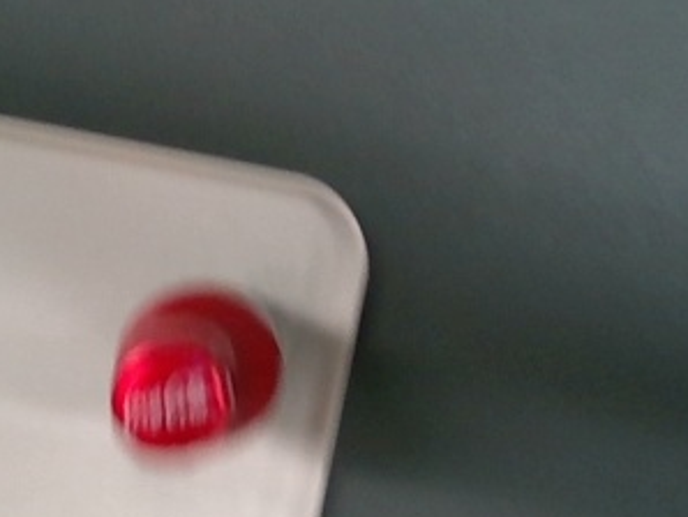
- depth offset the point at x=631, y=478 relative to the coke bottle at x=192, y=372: 0.195 metres.
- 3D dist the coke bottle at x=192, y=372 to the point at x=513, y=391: 0.221 metres.
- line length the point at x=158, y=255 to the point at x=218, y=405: 0.186 metres.
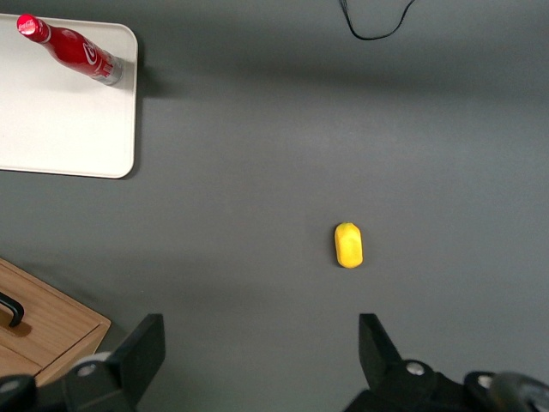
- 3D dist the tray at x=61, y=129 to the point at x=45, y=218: 0.168 metres.
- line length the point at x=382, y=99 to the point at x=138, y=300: 0.580 metres.
